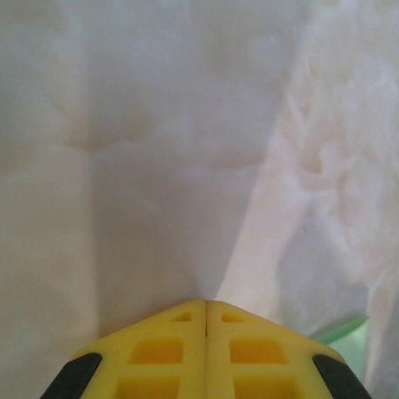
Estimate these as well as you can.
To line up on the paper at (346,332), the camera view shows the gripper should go down.
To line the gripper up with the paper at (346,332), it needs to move 6.2 centimetres right.
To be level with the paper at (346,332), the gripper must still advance 3.9 centimetres.
